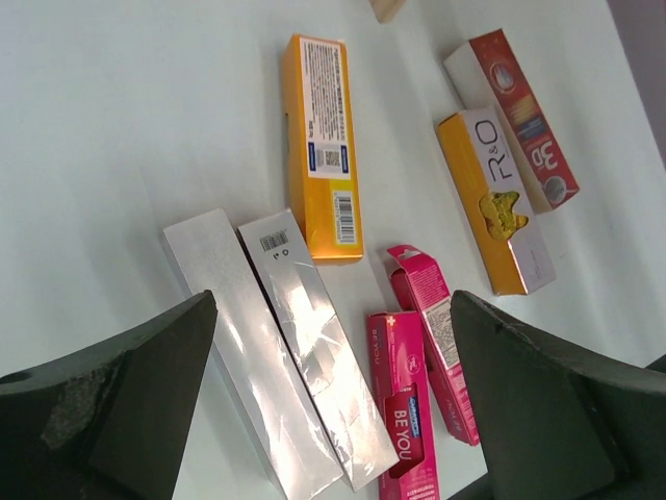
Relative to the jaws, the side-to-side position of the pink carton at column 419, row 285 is 7.3cm right.
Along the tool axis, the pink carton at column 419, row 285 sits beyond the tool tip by 11.5cm.
